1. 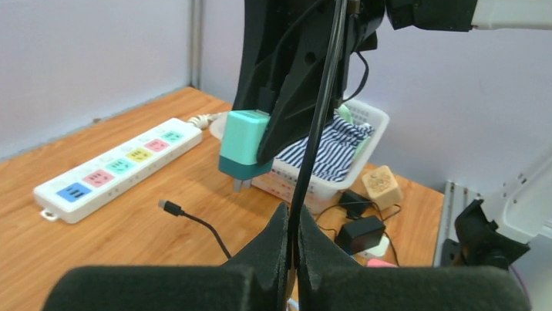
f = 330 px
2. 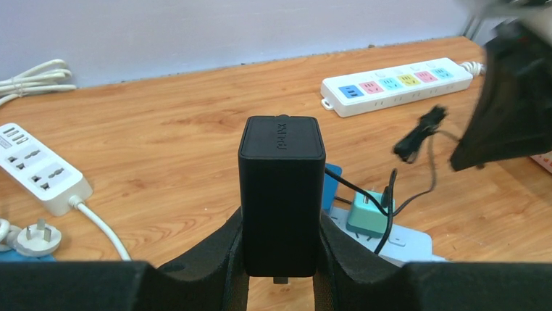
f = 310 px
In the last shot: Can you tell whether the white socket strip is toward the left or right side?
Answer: Right
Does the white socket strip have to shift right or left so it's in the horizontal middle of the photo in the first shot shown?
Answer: Right
